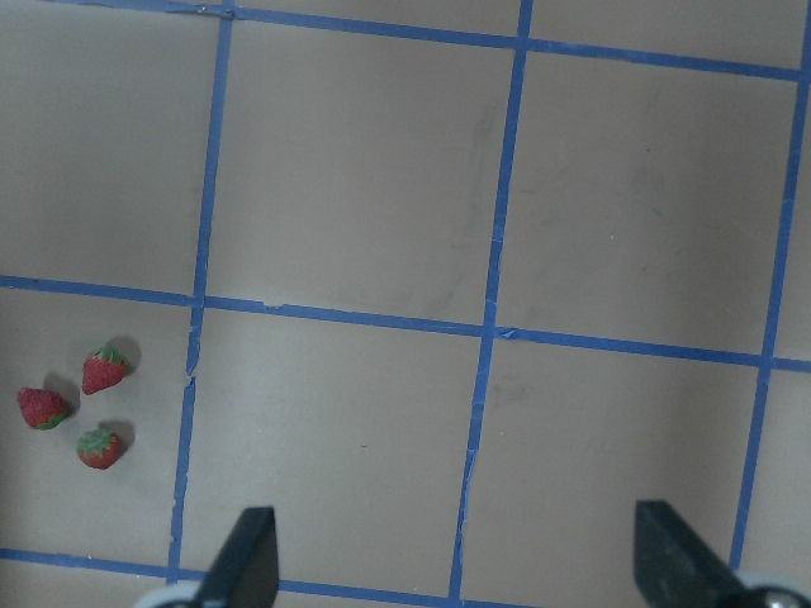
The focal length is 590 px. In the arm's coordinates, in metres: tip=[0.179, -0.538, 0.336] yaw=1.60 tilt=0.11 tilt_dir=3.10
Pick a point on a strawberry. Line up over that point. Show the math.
Strawberry: pixel (43, 408)
Going straight down, the gripper lands at: (423, 376)
Gap right in the image ≈ -0.306 m
Gap up in the image ≈ -0.016 m
Image right, in the arm's axes = (cos(yaw), sin(yaw)) = (cos(1.60), sin(1.60)) = (-0.029, 1.000)
Image up, in the arm's axes = (-sin(yaw), cos(yaw)) = (-1.000, -0.029)
Move = gap right × image right + gap up × image up = -0.306 × (-0.029, 1.000) + (-0.016) × (-1.000, -0.029) = (0.025, -0.306) m
Goal = tip + move = (0.179, -0.538) + (0.025, -0.306) = (0.204, -0.844) m
Distance to move = √(0.025² + (-0.306)²) = 0.307 m
Lined up before moving (within 0.02 m)? 0.307 ≥ 0.02, so no
